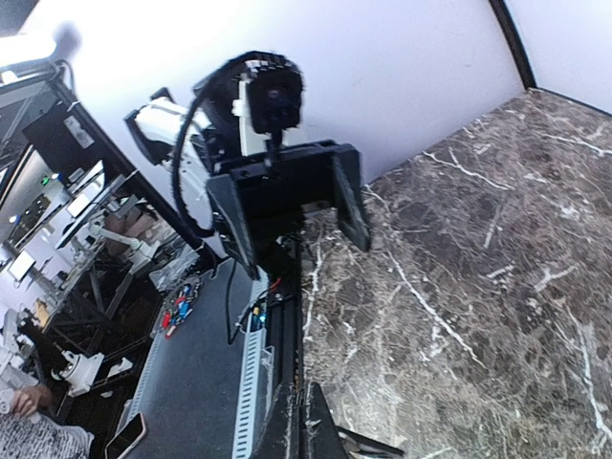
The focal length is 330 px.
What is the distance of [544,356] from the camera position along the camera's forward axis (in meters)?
0.26

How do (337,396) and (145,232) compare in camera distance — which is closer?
(337,396)

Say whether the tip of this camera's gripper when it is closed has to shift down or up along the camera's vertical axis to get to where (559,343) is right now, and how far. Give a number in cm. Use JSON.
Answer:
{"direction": "down", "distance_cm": 7.0}

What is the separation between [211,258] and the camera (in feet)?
3.05

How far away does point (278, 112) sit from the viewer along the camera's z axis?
0.21m

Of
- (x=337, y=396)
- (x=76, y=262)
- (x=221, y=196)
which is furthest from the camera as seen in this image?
(x=76, y=262)

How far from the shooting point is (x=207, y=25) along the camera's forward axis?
61.5 cm

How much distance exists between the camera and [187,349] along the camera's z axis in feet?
2.28

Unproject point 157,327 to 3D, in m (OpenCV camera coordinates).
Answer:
(-0.409, 0.284, 0.875)

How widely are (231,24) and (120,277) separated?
159.11 inches

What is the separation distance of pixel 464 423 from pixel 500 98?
0.78m

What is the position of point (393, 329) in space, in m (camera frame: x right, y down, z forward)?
(0.133, 0.136, 0.426)

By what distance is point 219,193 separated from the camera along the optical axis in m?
0.22

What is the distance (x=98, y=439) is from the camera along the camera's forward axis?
75.9 centimetres

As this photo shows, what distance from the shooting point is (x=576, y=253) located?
0.31 m

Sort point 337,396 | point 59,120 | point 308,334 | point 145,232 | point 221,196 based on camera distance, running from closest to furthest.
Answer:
point 221,196, point 337,396, point 308,334, point 59,120, point 145,232

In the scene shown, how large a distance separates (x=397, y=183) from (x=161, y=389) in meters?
0.70

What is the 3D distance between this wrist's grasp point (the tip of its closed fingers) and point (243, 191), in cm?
18.1

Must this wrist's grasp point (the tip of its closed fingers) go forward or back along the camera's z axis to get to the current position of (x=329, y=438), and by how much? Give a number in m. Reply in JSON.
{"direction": "back", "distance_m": 0.031}

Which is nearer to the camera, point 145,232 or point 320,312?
point 320,312

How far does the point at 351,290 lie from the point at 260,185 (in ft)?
1.12

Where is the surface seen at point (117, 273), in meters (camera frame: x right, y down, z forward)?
(-2.357, 0.570, 3.839)

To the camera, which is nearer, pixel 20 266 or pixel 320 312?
pixel 320 312

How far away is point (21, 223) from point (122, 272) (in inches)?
65.65

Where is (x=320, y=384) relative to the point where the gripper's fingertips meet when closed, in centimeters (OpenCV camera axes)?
(3.3, 16.5, 33.3)

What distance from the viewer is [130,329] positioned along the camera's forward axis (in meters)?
2.93

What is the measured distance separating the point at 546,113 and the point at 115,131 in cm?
102.2
